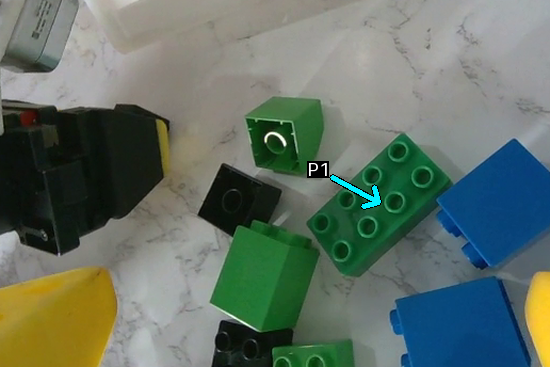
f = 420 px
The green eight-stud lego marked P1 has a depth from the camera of 18.8 cm.
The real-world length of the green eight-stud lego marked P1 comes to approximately 6.2 cm.
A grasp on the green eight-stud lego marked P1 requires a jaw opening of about 3.5 cm.
